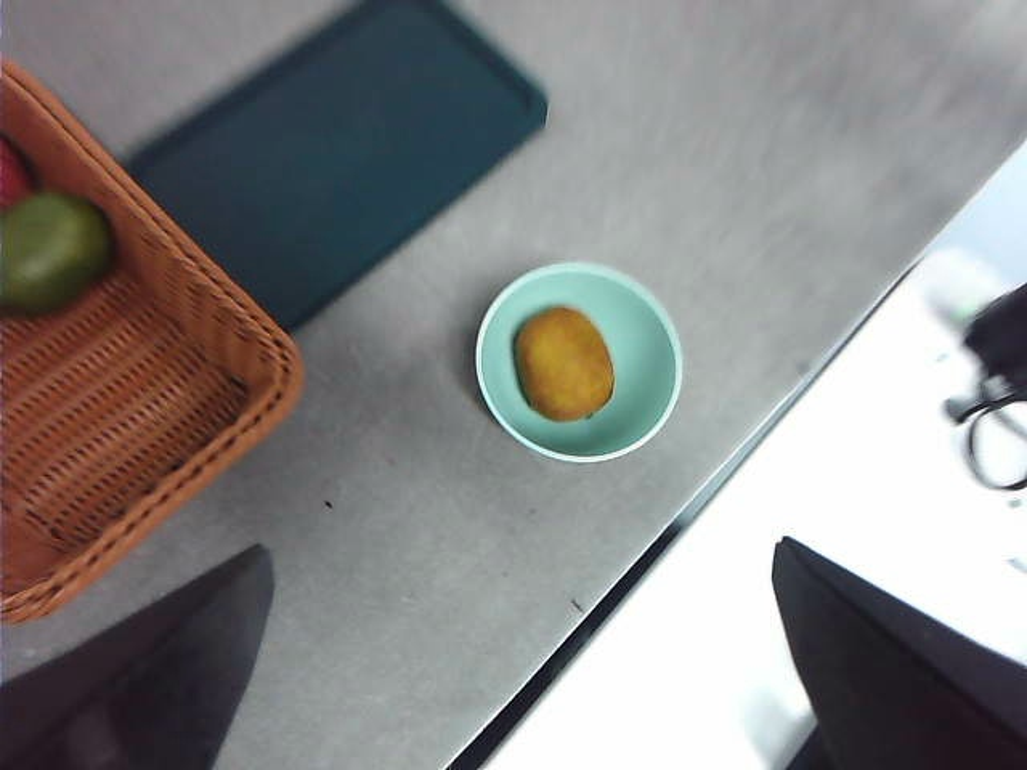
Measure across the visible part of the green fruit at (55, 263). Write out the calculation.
True size ≈ 6.5 cm
Edge pixels: (55, 193), (55, 310)
Apparent size = 310 − 193 = 117 px
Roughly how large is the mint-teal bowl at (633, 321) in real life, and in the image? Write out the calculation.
True size ≈ 12.2 cm
Edge pixels: (475, 362), (682, 362)
Apparent size = 682 − 475 = 207 px
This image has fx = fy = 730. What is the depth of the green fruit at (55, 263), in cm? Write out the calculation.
Depth = focal length × true size ÷ apparent size = 730 × 6.5 ÷ 117 = 40.6 cm
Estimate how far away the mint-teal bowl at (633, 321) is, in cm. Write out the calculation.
Depth = focal length × true size ÷ apparent size = 730 × 12.2 ÷ 207 = 43.0 cm
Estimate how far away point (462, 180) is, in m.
0.508
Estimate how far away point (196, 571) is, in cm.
41.5
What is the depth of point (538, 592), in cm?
43.1
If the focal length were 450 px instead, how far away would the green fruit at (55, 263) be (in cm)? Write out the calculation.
Depth = focal length × true size ÷ apparent size = 450 × 6.5 ÷ 117 = 25.0 cm
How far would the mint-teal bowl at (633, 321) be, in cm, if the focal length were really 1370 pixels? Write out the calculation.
Depth = focal length × true size ÷ apparent size = 1370 × 12.2 ÷ 207 = 80.7 cm
